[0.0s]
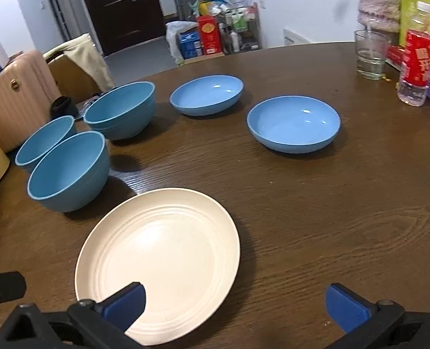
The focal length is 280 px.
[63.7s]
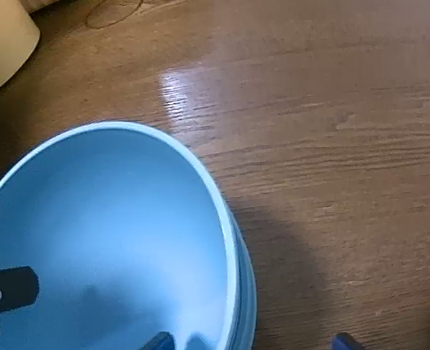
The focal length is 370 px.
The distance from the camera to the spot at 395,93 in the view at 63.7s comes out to 11.1 in.
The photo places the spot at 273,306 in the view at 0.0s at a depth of 9.6 in.
